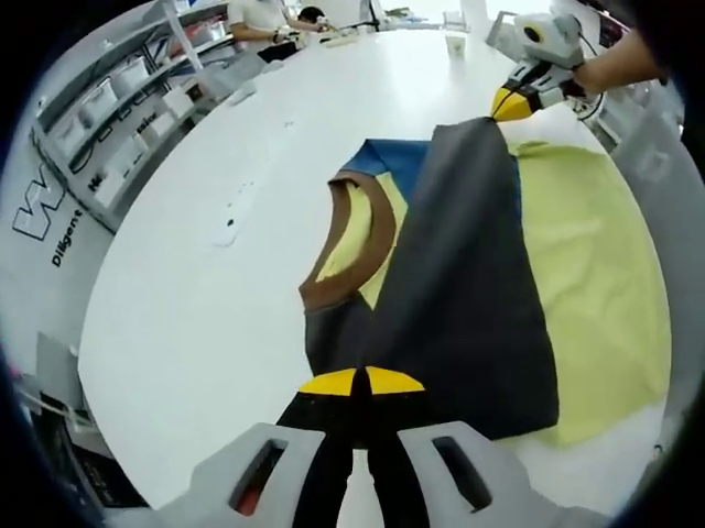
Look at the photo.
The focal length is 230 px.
From the camera's point of view, which is nearer: the brown collar @ 350,244 or the surface at 419,359?
surface at 419,359
What's the distance from my viewpoint to the surface at 410,265 (cm)? Leave out the unit.
15.7
What's the distance to the garment @ 463,297 from the camera position (cm)? Leave out the unit.
14.1
